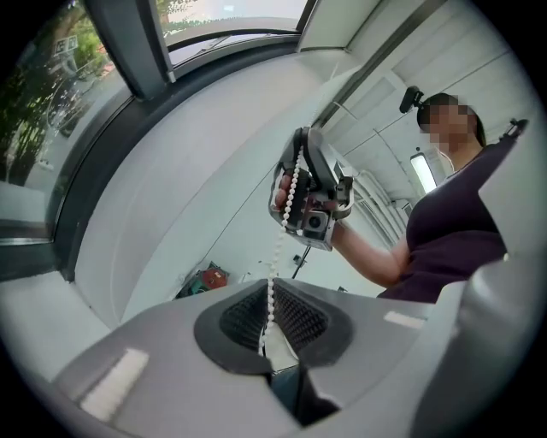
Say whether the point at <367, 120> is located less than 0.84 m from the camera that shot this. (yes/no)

No.

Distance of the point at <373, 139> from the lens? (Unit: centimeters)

133.5 cm.

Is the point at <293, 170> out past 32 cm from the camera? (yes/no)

No.

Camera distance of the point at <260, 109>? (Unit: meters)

0.275 m.

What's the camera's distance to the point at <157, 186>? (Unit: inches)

8.5 in.

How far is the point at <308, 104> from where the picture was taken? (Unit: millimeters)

424 mm.

